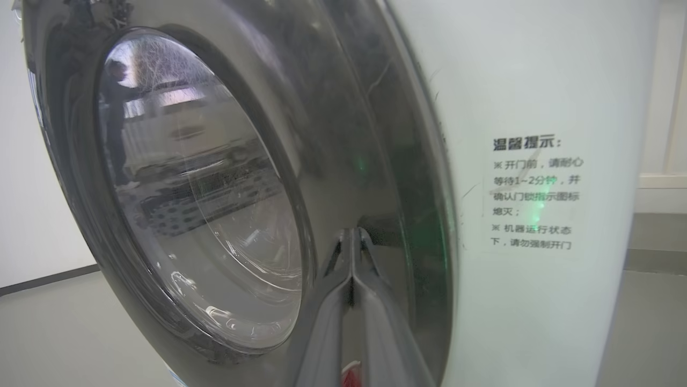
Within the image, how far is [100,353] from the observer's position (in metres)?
0.818

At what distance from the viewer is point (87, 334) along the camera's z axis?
2.991ft

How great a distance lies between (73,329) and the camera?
94.4 centimetres

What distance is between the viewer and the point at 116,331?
35.89 inches

